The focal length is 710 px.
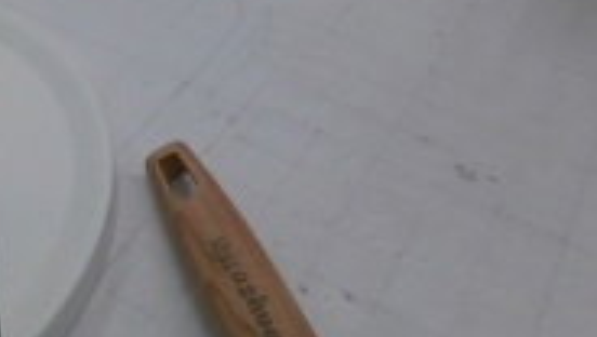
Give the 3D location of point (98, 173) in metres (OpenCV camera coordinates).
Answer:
(-0.065, 0.002, 0.226)

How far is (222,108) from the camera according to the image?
271 millimetres

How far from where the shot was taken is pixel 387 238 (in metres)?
0.239

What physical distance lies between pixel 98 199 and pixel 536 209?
153 millimetres

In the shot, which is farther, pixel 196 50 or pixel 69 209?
pixel 196 50

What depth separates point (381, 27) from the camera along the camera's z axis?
319 mm

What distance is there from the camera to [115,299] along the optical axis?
20.8cm

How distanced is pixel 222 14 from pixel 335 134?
0.276ft

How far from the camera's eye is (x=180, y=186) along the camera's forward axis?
0.239 m

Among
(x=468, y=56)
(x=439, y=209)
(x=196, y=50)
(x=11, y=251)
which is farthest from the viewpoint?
(x=468, y=56)

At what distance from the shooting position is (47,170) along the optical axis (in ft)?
0.739

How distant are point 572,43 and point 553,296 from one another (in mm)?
146

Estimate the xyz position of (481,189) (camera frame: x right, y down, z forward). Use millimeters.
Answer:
(66, 8, 260)

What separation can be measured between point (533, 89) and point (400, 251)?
0.370ft

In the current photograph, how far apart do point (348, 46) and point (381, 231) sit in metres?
0.100

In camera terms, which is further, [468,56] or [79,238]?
[468,56]

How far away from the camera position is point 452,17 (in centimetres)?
33.3

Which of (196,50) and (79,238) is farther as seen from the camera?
(196,50)

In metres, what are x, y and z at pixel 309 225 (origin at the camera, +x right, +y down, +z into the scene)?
(0.004, 0.019, 0.238)

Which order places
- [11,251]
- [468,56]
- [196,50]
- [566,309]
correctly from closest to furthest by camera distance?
[11,251], [566,309], [196,50], [468,56]

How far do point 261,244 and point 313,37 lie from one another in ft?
0.416

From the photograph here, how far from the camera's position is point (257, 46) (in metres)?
0.299

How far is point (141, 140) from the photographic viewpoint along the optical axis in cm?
25.3
